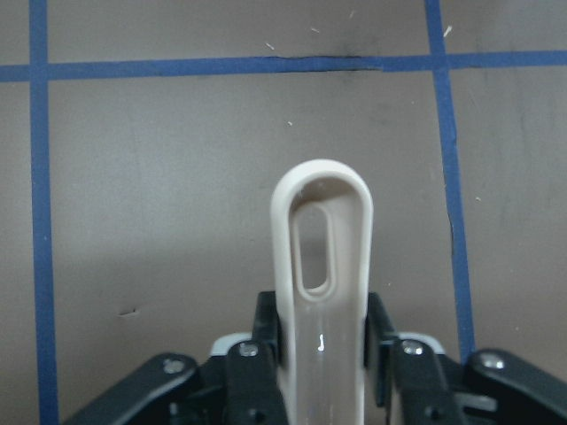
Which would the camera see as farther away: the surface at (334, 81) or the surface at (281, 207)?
The surface at (334, 81).
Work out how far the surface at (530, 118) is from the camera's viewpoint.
Roughly 10.2 inches.
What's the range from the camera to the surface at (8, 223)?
Roughly 9.0 inches.
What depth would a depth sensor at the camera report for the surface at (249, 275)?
Roughly 9.3 inches.
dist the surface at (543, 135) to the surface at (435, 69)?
Roughly 3.1 inches.
